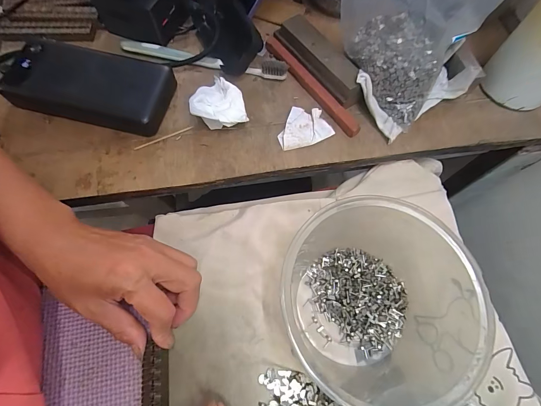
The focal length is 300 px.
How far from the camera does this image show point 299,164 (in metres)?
0.28

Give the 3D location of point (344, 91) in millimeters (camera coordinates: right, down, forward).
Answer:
(72, -107, 289)

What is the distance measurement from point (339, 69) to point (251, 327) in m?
0.25

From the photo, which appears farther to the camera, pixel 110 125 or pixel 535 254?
pixel 535 254

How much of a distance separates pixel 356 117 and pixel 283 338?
0.22 metres

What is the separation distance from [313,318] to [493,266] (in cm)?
34.8

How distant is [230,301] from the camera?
263 millimetres

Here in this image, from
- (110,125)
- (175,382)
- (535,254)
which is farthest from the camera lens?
(535,254)

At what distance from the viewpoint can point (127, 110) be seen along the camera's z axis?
28.0 centimetres

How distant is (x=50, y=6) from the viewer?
0.34m

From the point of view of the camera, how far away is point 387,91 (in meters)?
0.28

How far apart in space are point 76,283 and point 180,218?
0.10 m

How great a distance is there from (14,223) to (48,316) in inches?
3.67

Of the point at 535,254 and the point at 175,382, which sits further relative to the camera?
the point at 535,254

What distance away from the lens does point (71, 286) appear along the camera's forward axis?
20.8 cm

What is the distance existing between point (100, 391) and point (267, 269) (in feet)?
0.54

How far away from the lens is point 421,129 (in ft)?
0.99

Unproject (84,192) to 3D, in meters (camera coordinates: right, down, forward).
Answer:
(-0.170, -0.009, 0.273)

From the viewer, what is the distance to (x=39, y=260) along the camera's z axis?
212 millimetres

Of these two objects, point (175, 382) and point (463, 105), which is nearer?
point (175, 382)

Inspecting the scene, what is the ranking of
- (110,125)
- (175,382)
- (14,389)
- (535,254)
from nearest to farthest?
1. (14,389)
2. (175,382)
3. (110,125)
4. (535,254)

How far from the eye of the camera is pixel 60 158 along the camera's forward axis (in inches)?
11.33

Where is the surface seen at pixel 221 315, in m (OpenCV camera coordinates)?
(-0.042, 0.097, 0.259)
